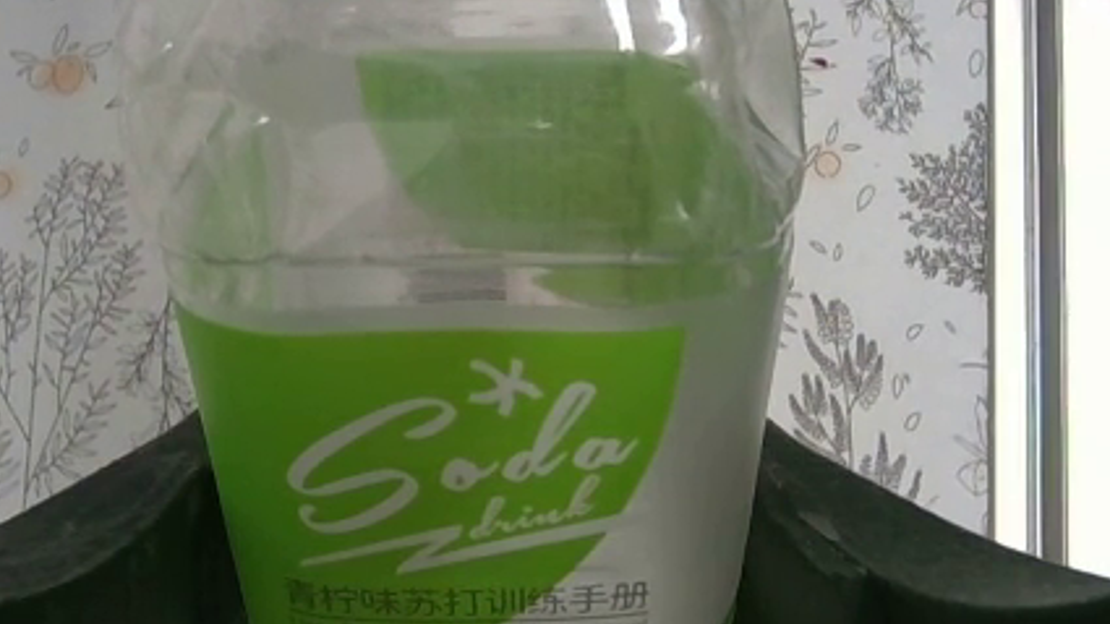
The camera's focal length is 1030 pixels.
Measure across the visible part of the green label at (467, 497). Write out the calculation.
Actual span ~ 3.6 cm
Opposite edges: (219, 488), (629, 503)
Apparent span = sqrt((629 - 219)**2 + (503 - 488)**2) = 410 px
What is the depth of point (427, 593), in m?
0.088
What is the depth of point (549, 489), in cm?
8.2
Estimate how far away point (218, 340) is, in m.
0.082
